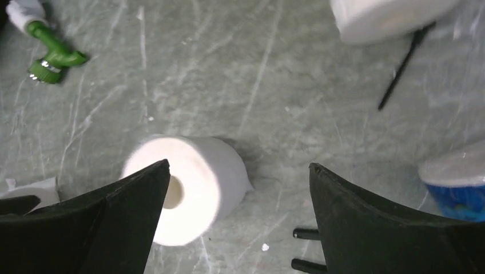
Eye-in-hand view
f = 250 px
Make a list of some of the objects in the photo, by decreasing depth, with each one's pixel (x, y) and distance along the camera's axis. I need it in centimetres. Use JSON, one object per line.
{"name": "black stick", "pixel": [419, 36], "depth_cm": 27.3}
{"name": "white toilet paper roll", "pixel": [209, 179], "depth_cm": 23.6}
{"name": "blue container", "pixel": [455, 180], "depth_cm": 19.7}

